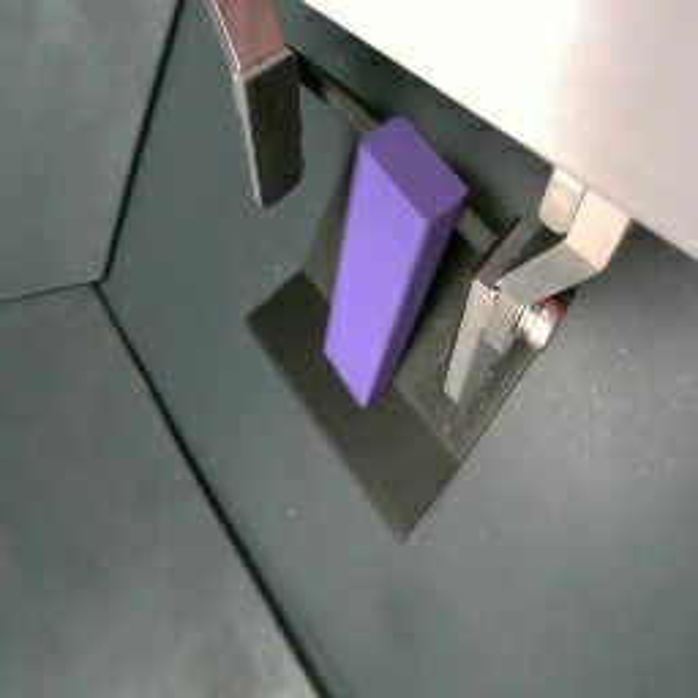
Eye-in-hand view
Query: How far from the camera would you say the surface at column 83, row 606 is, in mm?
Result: around 282 millimetres
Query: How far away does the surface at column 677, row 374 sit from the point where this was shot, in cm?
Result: around 16.2 centimetres
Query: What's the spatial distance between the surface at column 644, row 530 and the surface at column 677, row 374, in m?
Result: around 0.049 metres
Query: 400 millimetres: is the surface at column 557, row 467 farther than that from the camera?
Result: no
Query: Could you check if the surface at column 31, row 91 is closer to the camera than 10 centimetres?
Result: no
